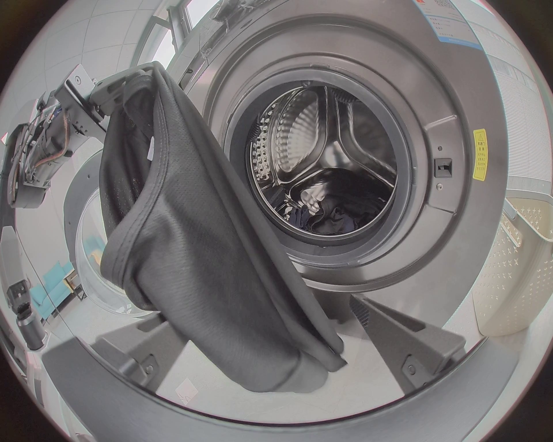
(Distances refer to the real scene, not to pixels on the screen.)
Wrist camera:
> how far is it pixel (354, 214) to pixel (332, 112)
0.294m
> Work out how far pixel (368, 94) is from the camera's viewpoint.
0.110m
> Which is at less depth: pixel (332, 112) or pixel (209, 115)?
pixel (209, 115)
